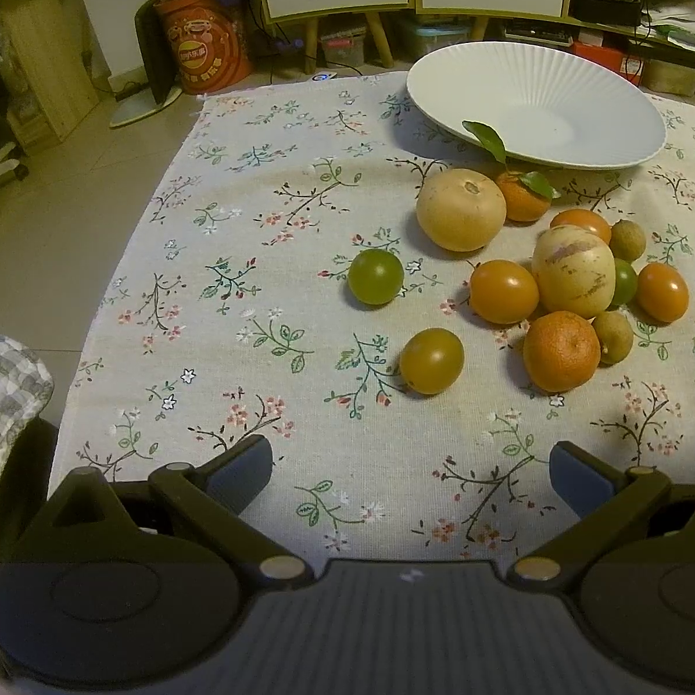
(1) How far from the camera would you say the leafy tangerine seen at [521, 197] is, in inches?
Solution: 9.8 inches
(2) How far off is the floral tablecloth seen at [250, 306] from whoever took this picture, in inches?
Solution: 9.3 inches
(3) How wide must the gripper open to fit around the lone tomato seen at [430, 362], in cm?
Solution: 3.3 centimeters
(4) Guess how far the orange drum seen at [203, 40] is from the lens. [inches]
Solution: 35.7 inches
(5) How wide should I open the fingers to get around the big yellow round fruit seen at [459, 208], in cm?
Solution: 5.1 centimeters
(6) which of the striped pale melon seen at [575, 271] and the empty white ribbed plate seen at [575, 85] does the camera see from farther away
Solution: The empty white ribbed plate
